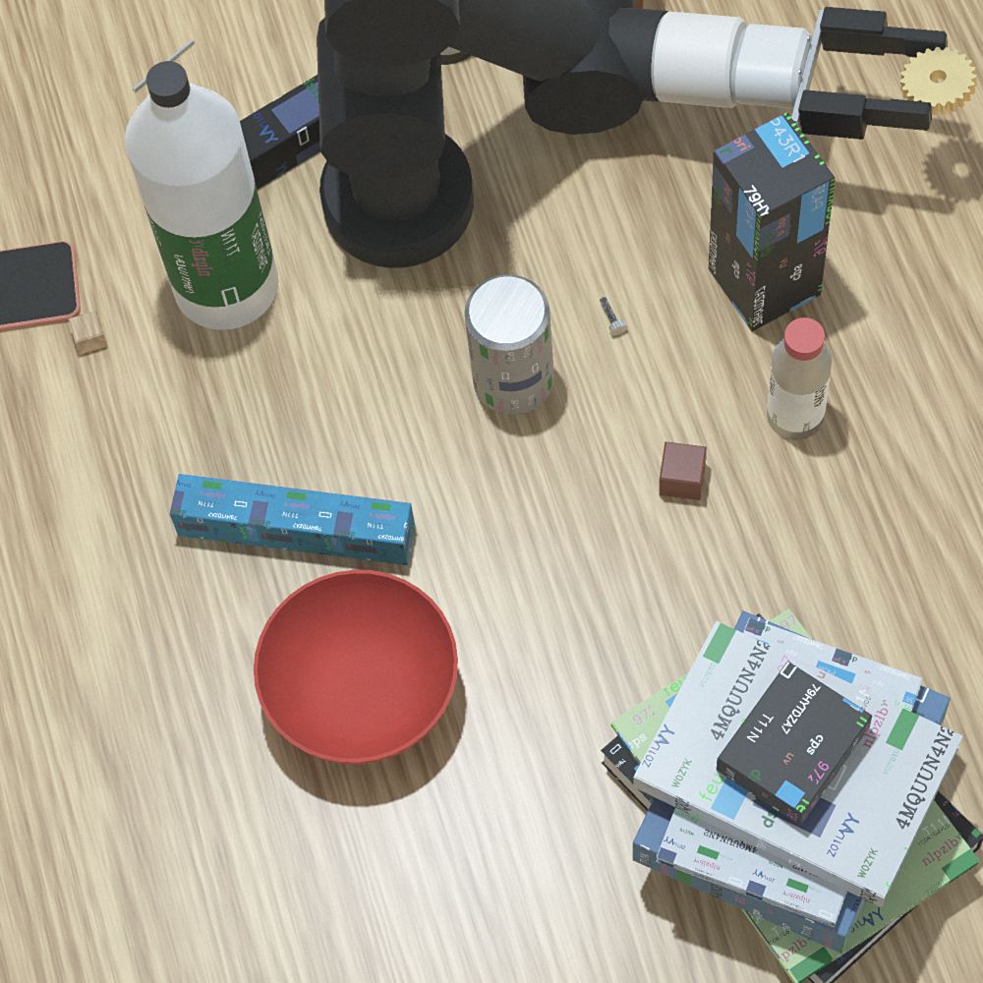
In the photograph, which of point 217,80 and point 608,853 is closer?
point 608,853

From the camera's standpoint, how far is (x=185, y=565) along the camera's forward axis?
2.182 meters

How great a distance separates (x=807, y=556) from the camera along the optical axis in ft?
7.080

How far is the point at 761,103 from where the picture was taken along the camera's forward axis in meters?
2.210

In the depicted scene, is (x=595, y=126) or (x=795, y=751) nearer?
(x=795, y=751)

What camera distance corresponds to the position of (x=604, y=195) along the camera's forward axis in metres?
2.300

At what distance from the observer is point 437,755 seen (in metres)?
2.107

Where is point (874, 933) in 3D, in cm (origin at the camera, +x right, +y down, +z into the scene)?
(27.8, 32.1, 200.1)

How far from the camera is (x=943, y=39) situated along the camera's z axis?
7.171 ft

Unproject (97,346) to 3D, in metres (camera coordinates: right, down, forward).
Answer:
(-0.323, -0.119, 2.259)

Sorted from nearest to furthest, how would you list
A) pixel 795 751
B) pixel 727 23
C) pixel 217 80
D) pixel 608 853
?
pixel 795 751, pixel 608 853, pixel 727 23, pixel 217 80

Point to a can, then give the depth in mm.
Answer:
(509, 344), 2111 mm

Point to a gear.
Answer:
(939, 68)

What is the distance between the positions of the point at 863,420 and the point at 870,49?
0.981 feet

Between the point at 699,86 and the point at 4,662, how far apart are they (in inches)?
28.20

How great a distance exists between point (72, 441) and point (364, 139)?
0.355 meters

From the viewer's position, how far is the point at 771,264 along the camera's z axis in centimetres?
215.1

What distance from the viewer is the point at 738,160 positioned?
2.090 meters

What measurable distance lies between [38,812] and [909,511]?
71.6cm
